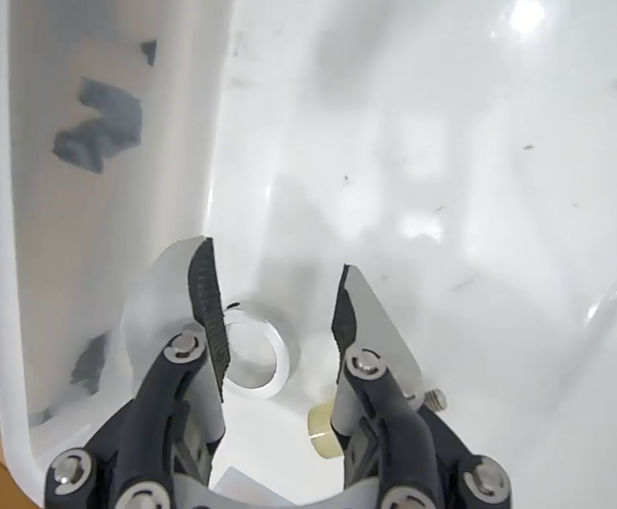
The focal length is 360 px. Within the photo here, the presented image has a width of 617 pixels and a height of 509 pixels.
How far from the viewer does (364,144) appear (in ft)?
0.483

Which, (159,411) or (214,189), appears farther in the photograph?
(214,189)

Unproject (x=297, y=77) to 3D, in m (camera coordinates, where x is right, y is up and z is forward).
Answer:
(-0.004, 0.072, 0.149)

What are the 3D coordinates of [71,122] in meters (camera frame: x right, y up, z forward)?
(-0.074, 0.041, 0.105)

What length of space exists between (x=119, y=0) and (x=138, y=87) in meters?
0.026

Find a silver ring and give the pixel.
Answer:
[282, 354]

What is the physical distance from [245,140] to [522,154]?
0.108m

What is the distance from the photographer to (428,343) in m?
0.156

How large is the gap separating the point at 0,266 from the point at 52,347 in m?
0.041

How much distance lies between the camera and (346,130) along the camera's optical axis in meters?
0.148

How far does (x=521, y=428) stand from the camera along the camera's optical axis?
152 millimetres

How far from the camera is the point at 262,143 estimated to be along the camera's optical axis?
159 mm

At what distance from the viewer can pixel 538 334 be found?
0.143 metres

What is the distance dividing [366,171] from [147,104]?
89 millimetres

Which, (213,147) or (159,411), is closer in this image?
(159,411)

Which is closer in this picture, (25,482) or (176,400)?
(176,400)

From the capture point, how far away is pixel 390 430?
7.3cm

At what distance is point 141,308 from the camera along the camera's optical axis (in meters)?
0.099
